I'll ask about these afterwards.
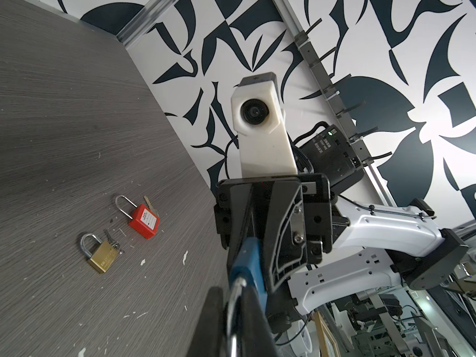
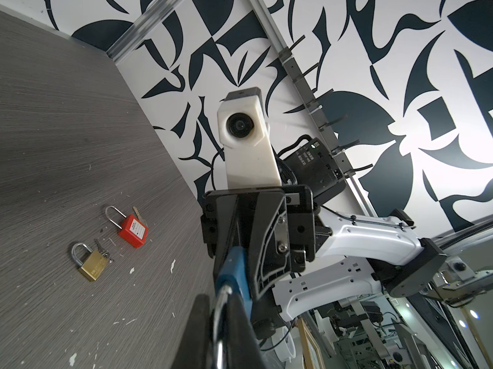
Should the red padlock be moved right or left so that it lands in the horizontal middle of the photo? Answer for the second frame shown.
right
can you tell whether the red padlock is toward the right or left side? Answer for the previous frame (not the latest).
left
